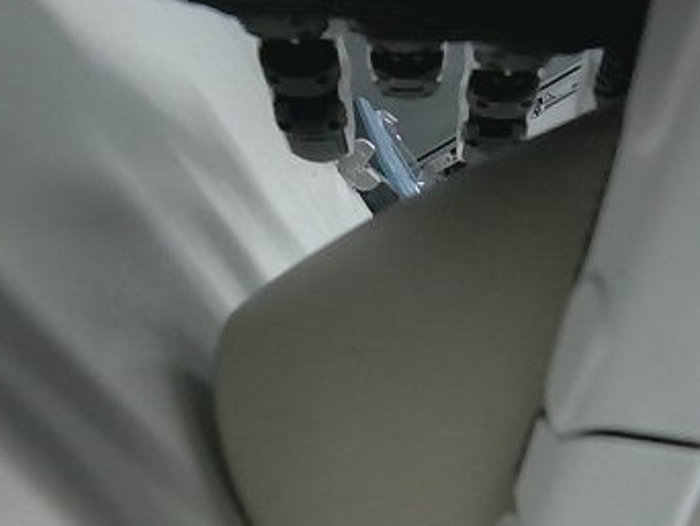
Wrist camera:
Of the surface at x=142, y=449 and the surface at x=191, y=82, the one nearer the lens is the surface at x=142, y=449.
For the surface at x=655, y=127 versus the surface at x=355, y=332, the deeper object is the surface at x=355, y=332.
From the viewpoint of this photo, the surface at x=414, y=502 is 13 centimetres away.
The estimated distance from the surface at x=111, y=418 to the surface at x=655, y=127 is 9 centimetres.
